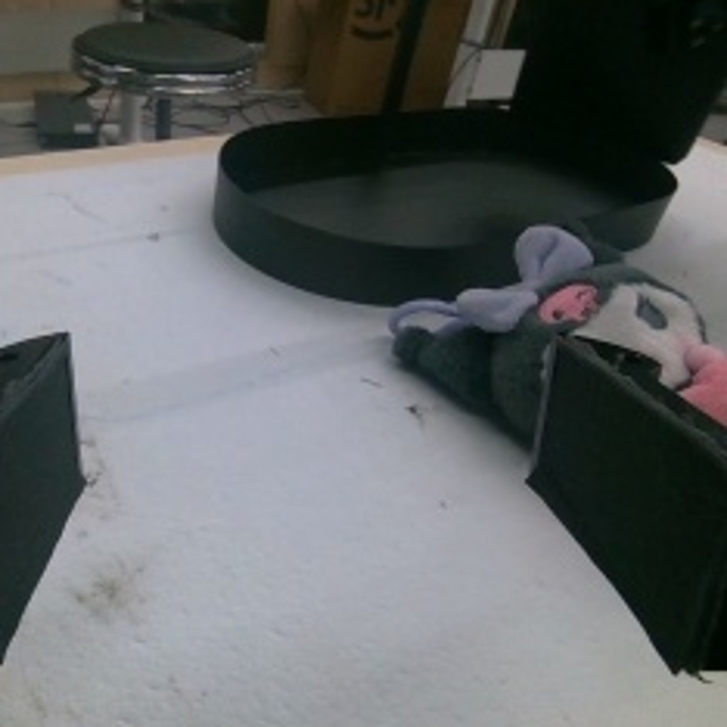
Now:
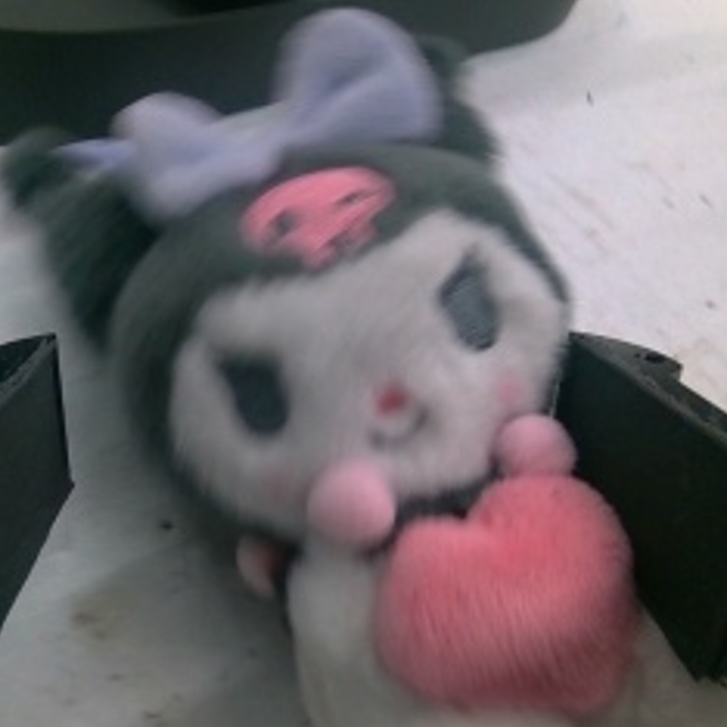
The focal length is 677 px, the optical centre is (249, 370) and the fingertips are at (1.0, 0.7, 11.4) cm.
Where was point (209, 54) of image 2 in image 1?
[494, 265]
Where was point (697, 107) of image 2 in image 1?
out of view
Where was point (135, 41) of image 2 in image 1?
[459, 259]
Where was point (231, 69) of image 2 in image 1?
[502, 272]
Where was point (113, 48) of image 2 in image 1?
[456, 264]
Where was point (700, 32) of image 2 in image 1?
out of view
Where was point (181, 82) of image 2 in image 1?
[481, 280]
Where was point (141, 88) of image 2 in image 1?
[466, 283]
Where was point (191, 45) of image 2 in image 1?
[484, 261]
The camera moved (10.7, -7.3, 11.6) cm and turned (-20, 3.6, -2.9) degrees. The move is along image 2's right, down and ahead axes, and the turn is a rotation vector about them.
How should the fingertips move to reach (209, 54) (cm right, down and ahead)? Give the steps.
Match in image 1: (494, 265)
Lens distortion: small
Corrected for the turn = (494, 265) rotated by (20, -3.6, 2.9) degrees = (485, 17)
Parallax in x = 485 - 209 = 276 px
Pixels from centre = 485 - 249 = 236 px
Depth = (focal length · move right - pixels from centre · move ahead) / parallax = (677 · 10.7 - 236 · 11.6) / 276 = (7243.9 - 2737.6) / 276 = 4506.3 / 276 = 16.3 cm
Right of the camera = (x - centre x) · depth / focal length = (209 - 249) · 16.3 / 677 = -1.0 cm
Down from the camera = (y - centre y) · depth / focal length = (54 - 370) · 16.3 / 677 = -7.6 cm
From the fingertips = (right, down, depth) - fingertips = (-1.0, -7.6, 16.3) - (1.0, 0.7, 11.4) = (-2.0, -8.3, 4.9) cm
Between the fingers? no
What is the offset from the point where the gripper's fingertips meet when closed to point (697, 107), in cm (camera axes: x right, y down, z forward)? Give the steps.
Match in image 1: out of view, so can't triangulate
Estimated depth ≈ 23.2 cm
Right of the camera ≈ 15.6 cm
Down from the camera ≈ -9.1 cm
From the fingertips = (right, down, depth) - fingertips = (15.6, -9.1, 23.2) - (1.0, 0.7, 11.4) = (14.6, -9.8, 11.8) cm
Between the fingers? no
